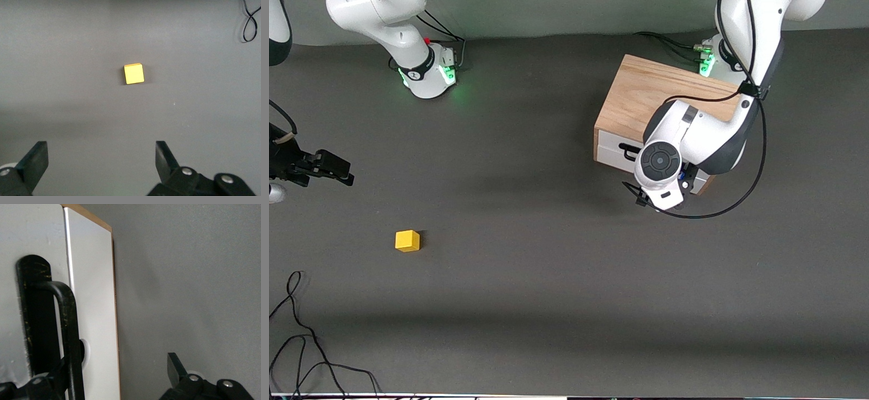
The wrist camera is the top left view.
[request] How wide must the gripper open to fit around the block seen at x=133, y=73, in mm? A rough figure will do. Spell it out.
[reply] fifty-four millimetres
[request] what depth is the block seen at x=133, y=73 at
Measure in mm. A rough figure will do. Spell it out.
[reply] five hundred twenty-one millimetres
